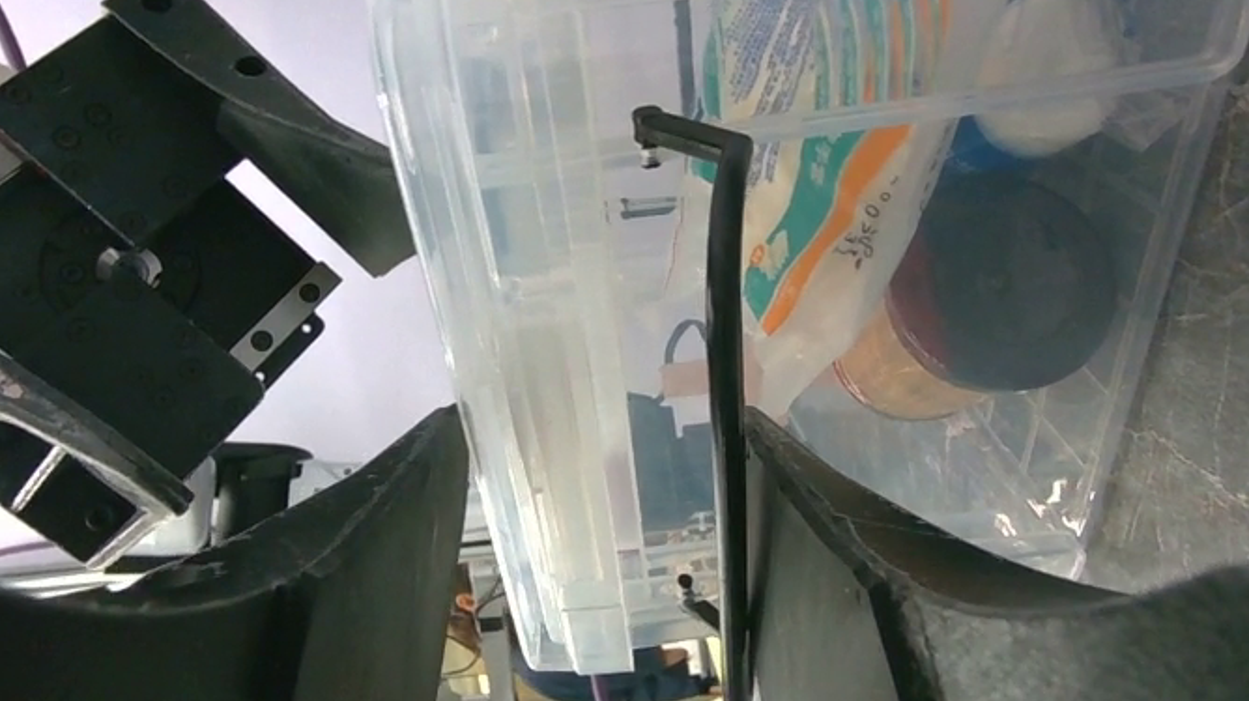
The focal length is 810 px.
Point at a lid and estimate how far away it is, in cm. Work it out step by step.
Pixel: (1003, 285)
Edge pixels: (961, 385), (1054, 193)
Size in pixels = √((1054 − 961)² + (385 − 193)²) = 213 px
True size ≈ 4.0 cm
Depth = focal length × true size ÷ size in pixels = 810 × 4.0 ÷ 213 = 15.2 cm
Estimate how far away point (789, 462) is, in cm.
11.0
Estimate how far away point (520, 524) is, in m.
0.149
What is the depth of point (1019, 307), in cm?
15.4
